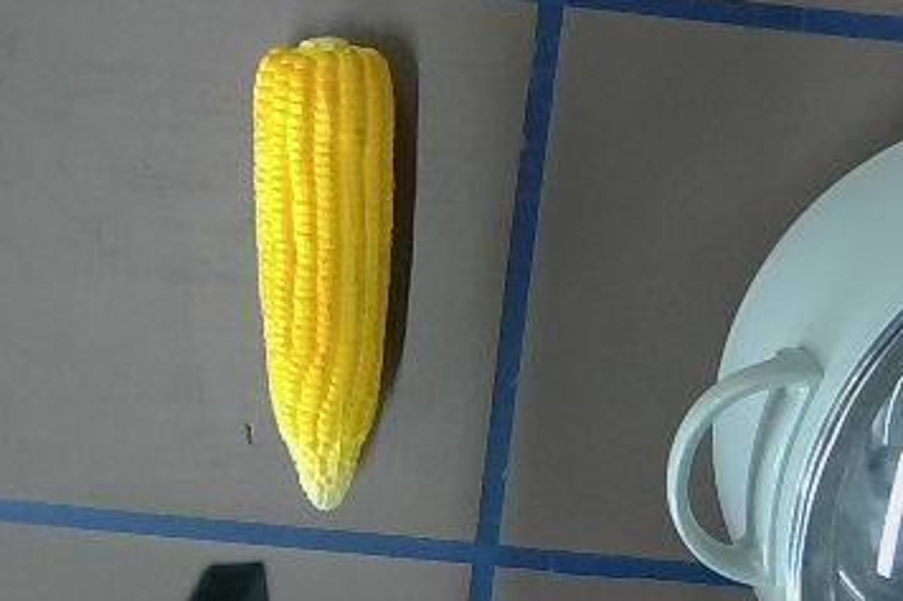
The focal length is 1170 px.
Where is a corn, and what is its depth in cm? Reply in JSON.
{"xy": [325, 102], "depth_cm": 41.5}
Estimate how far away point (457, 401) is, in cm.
48.7
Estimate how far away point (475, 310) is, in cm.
48.0
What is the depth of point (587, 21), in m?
0.457
